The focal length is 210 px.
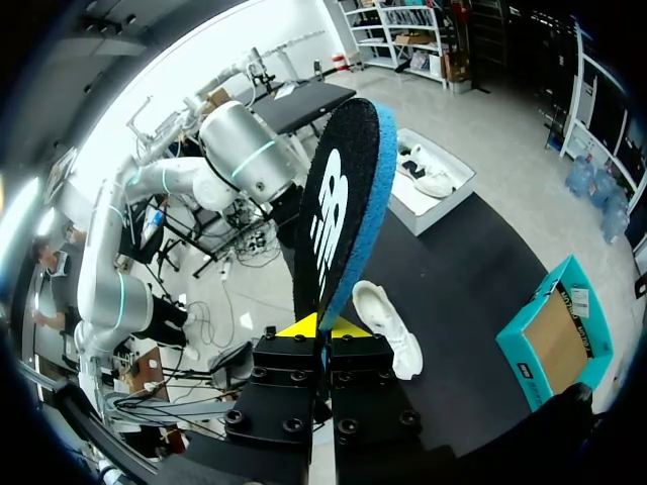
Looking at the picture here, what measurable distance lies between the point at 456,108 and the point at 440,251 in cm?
268.4

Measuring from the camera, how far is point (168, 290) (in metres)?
2.128

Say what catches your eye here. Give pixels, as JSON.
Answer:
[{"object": "insole", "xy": [339, 202]}]

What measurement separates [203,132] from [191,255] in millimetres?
2468

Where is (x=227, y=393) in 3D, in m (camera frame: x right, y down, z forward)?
(-0.569, 0.912, 0.912)

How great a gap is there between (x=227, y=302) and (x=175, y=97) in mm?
4076

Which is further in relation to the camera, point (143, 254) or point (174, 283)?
point (174, 283)

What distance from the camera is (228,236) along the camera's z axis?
6.371ft

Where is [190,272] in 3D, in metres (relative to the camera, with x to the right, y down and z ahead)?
(-1.558, 0.395, 2.109)

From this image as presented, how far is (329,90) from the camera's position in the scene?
4.935ft

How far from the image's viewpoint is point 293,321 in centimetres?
143.4

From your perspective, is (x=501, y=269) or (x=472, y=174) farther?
(x=472, y=174)

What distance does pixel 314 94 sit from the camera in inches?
60.94

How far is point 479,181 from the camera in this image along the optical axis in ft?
4.837

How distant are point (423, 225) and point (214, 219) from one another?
1.772 m

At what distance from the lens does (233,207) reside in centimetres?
210.5

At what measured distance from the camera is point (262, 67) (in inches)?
41.34

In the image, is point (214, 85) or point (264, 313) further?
point (264, 313)
